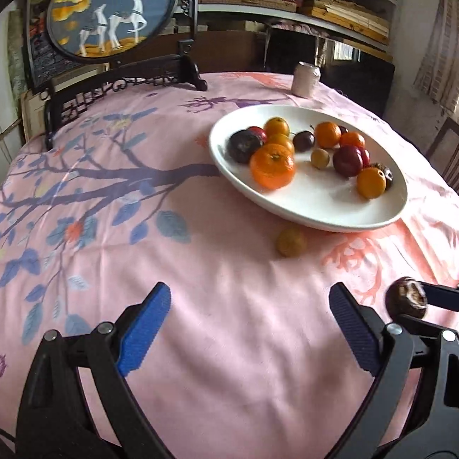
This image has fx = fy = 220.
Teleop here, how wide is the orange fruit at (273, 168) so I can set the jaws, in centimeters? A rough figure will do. 4
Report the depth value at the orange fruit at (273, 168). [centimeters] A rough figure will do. 19
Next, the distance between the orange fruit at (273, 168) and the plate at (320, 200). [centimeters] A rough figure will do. 6
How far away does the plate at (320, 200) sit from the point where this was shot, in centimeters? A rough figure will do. 22
